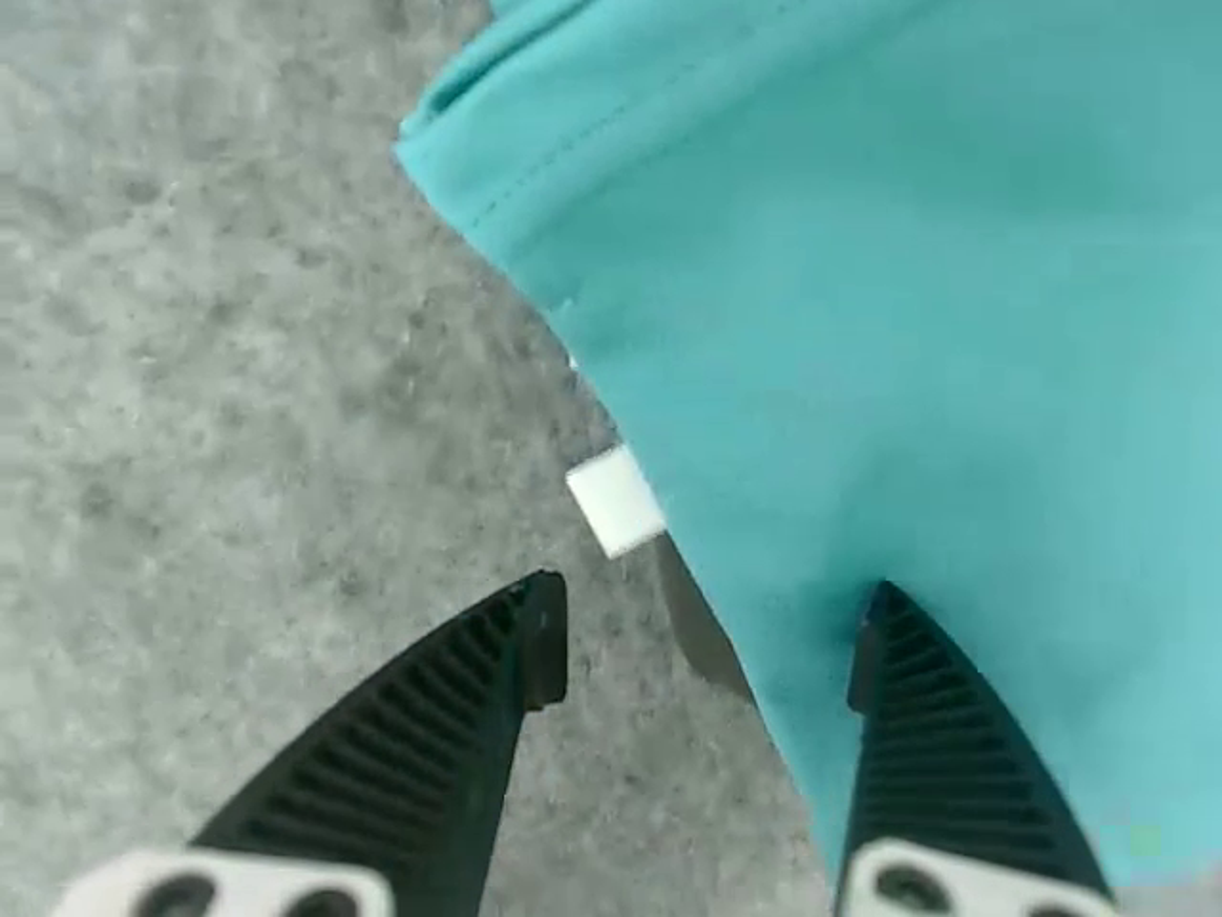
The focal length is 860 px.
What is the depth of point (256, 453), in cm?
16.0
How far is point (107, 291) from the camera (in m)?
0.15
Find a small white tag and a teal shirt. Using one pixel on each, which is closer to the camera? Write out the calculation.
Small white tag: at (615, 501), depth ~ 15.9 cm
Teal shirt: at (860, 287), depth ~ 12.8 cm
Comparison: 12.8 < 15.9
Closer to the camera: teal shirt
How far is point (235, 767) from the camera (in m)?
0.19
